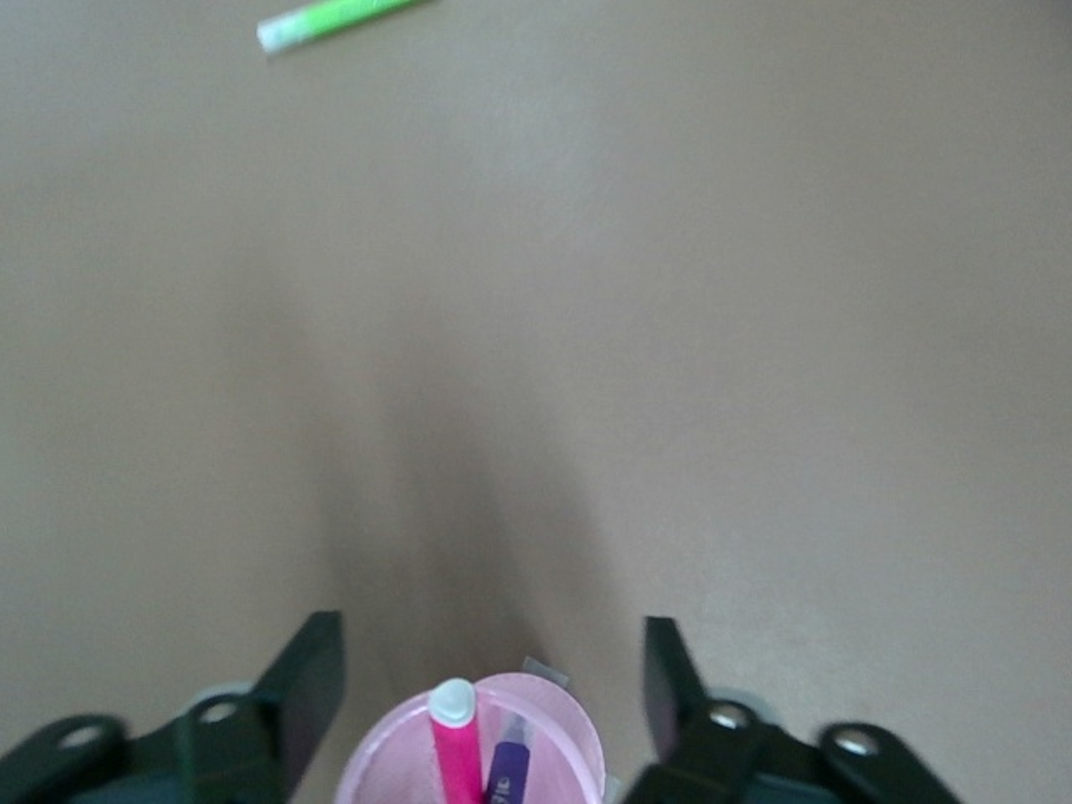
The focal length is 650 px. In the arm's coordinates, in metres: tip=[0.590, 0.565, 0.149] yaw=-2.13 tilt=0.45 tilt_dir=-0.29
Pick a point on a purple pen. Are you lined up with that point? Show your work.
Purple pen: pixel (508, 774)
Spot straight below the gripper: (556, 629)
Error right in the picture ≈ -0.007 m
Error up in the picture ≈ -0.042 m
Picture right, in the arm's axes = (cos(yaw), sin(yaw)) = (cos(-2.13), sin(-2.13)) = (-0.531, -0.848)
Picture up, in the arm's axes = (-sin(yaw), cos(yaw)) = (0.848, -0.531)
Move = error right · picture right + error up · picture up = -0.007 · (-0.531, -0.848) + (-0.042) · (0.848, -0.531) = (-0.032, 0.028) m
Target = tip + move = (0.590, 0.565) + (-0.032, 0.028) = (0.558, 0.593) m
Length of the move = √((-0.032)² + 0.028²) = 0.043 m
Lined up (within 0.02 m)? 0.043 ≥ 0.02, so no
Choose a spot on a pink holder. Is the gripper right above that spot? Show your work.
Pink holder: pixel (392, 769)
Spot straight below the gripper: (556, 629)
Error right in the picture ≈ -0.047 m
Error up in the picture ≈ -0.042 m
Picture right, in the arm's axes = (cos(yaw), sin(yaw)) = (cos(-2.13), sin(-2.13)) = (-0.531, -0.848)
Picture up, in the arm's axes = (-sin(yaw), cos(yaw)) = (0.848, -0.531)
Move = error right · picture right + error up · picture up = -0.047 · (-0.531, -0.848) + (-0.042) · (0.848, -0.531) = (-0.011, 0.062) m
Target = tip + move = (0.590, 0.565) + (-0.011, 0.062) = (0.579, 0.627) m
Length of the move = √((-0.011)² + 0.062²) = 0.063 m
Lined up (within 0.02 m)? 0.063 ≥ 0.02, so no
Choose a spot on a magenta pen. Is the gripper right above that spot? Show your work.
Magenta pen: pixel (453, 702)
Spot straight below the gripper: (556, 629)
Error right in the picture ≈ -0.014 m
Error up in the picture ≈ -0.016 m
Picture right, in the arm's axes = (cos(yaw), sin(yaw)) = (cos(-2.13), sin(-2.13)) = (-0.531, -0.848)
Picture up, in the arm's axes = (-sin(yaw), cos(yaw)) = (0.848, -0.531)
Move = error right · picture right + error up · picture up = -0.014 · (-0.531, -0.848) + (-0.016) · (0.848, -0.531) = (-0.006, 0.020) m
Target = tip + move = (0.590, 0.565) + (-0.006, 0.020) = (0.584, 0.585) m
Length of the move = √((-0.006)² + 0.020²) = 0.021 m
Lined up (within 0.02 m)? 0.021 ≥ 0.02, so no
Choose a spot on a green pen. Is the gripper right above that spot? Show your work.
Green pen: pixel (310, 29)
Spot straight below the gripper: (556, 629)
Error right in the picture ≈ -0.157 m
Error up in the picture ≈ 0.382 m
Picture right, in the arm's axes = (cos(yaw), sin(yaw)) = (cos(-2.13), sin(-2.13)) = (-0.531, -0.848)
Picture up, in the arm's axes = (-sin(yaw), cos(yaw)) = (0.848, -0.531)
Move = error right · picture right + error up · picture up = -0.157 · (-0.531, -0.848) + 0.382 · (0.848, -0.531) = (0.407, -0.070) m
Target = tip + move = (0.590, 0.565) + (0.407, -0.070) = (0.997, 0.495) m
Length of the move = √(0.407² + (-0.070)²) = 0.413 m
Lined up (within 0.02 m)? 0.413 ≥ 0.02, so no
